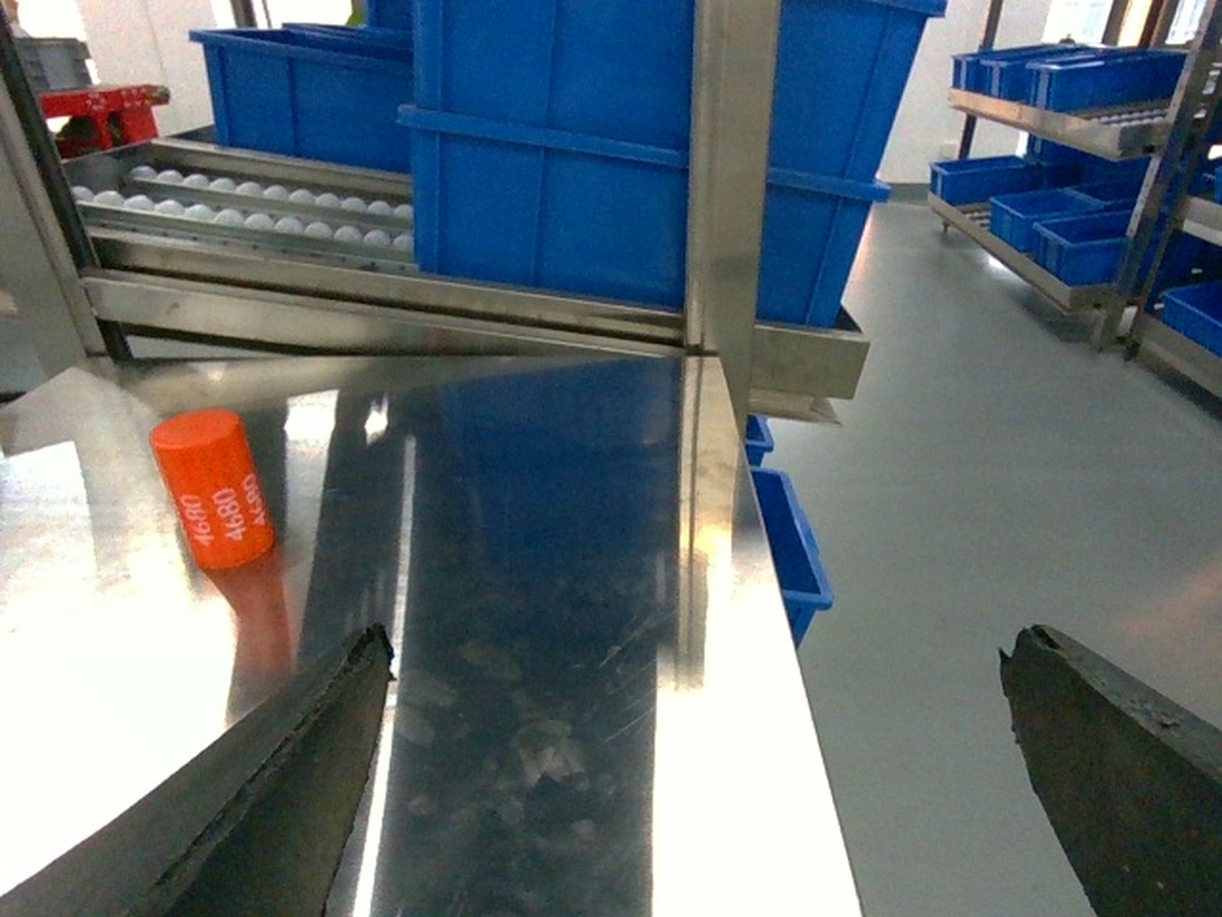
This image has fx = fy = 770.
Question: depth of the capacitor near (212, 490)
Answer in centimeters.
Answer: about 42.4 centimeters

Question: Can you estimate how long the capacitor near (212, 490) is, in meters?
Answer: about 0.094 meters

